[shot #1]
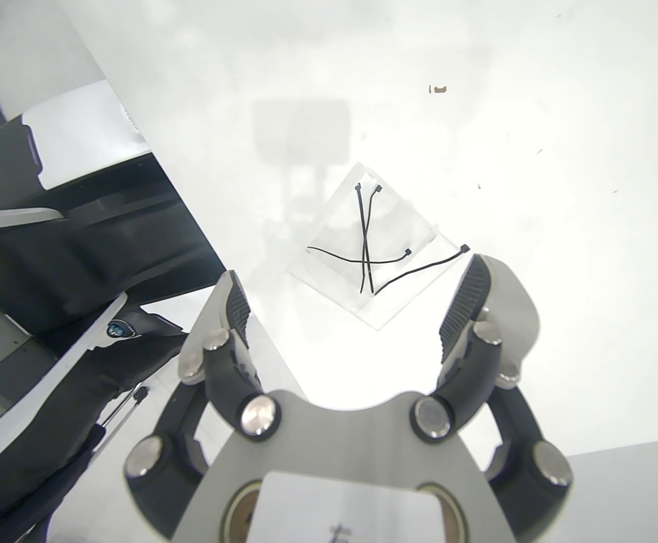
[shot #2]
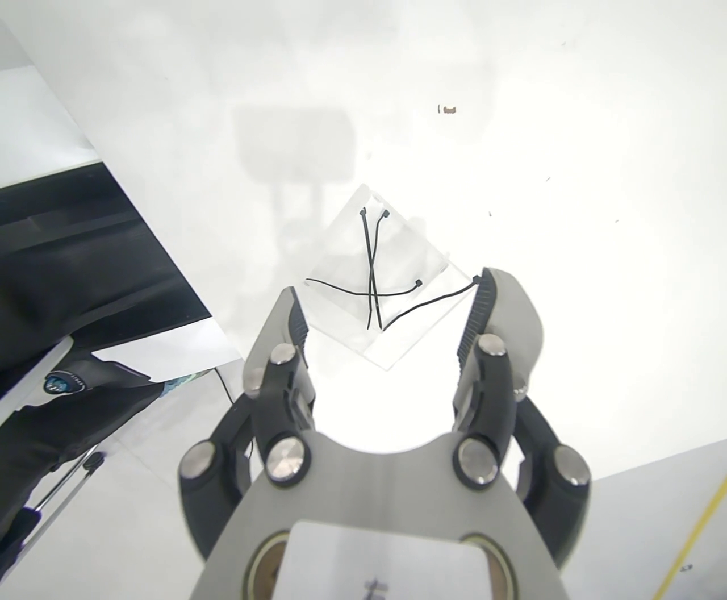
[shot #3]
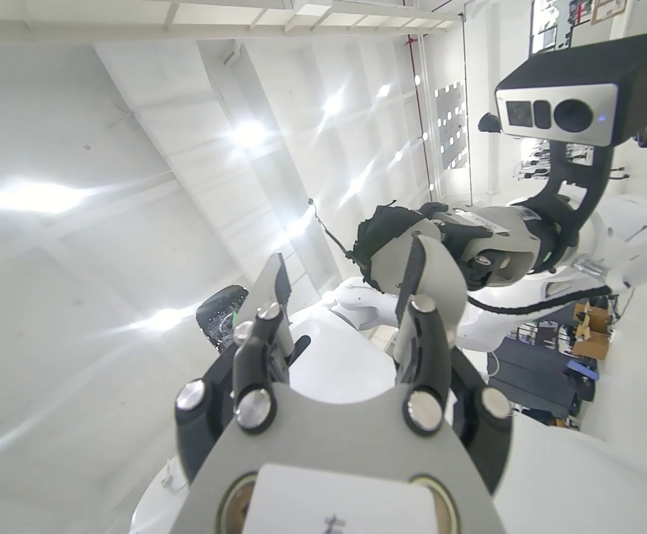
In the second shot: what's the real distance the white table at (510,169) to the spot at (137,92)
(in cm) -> about 23.6 centimetres
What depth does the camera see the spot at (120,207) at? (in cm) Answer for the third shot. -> about 217.1 centimetres
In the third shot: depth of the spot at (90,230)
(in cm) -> about 204.6 centimetres
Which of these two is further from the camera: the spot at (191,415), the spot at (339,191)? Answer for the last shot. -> the spot at (339,191)
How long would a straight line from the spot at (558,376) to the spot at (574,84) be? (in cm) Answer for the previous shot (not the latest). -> about 26.8 centimetres
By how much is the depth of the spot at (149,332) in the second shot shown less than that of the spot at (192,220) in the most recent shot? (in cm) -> 208.8 centimetres
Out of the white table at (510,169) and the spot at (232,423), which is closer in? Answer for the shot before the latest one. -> the spot at (232,423)
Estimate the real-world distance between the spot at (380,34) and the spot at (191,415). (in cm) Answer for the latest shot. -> about 569.9 centimetres
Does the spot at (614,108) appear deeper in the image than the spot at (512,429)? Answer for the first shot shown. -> yes
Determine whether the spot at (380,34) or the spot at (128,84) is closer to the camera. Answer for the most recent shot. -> the spot at (128,84)
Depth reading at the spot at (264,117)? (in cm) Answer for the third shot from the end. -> about 16.5 centimetres
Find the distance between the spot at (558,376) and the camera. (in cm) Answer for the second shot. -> about 27.8 centimetres
